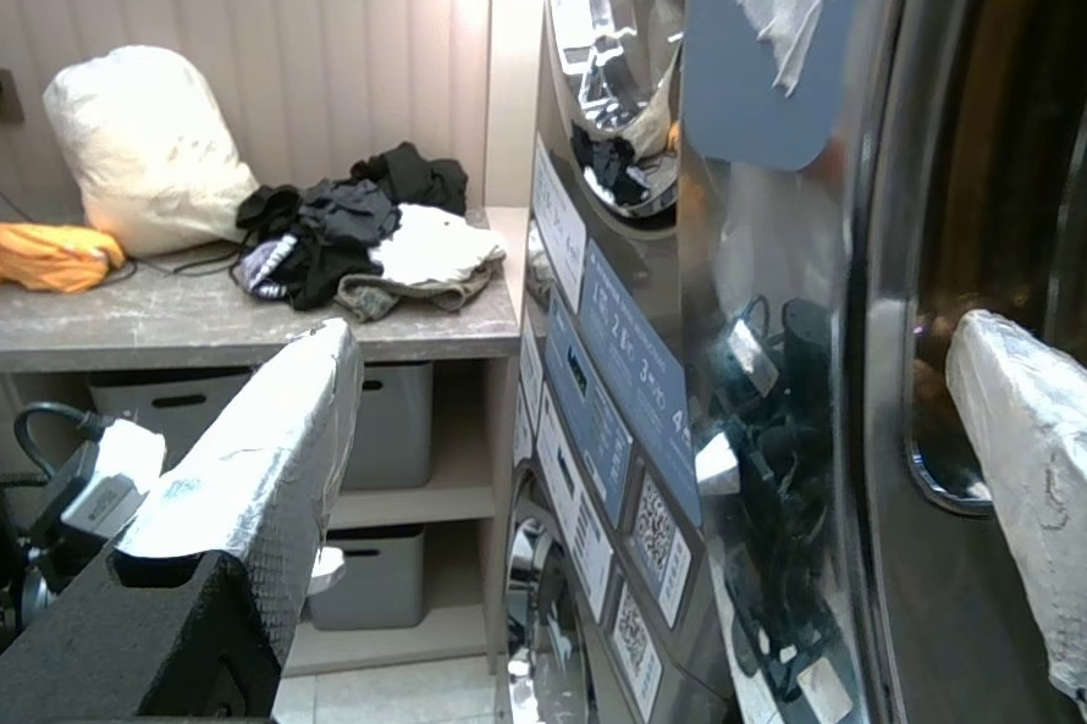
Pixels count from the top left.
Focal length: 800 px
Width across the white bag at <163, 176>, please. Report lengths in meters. Around 0.242m, I'd say.
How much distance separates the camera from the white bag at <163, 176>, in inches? The depth is 48.7in.
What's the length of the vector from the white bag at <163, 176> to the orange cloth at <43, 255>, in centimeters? Roughly 20.7cm.
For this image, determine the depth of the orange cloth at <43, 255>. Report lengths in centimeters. Roughly 117.3cm.
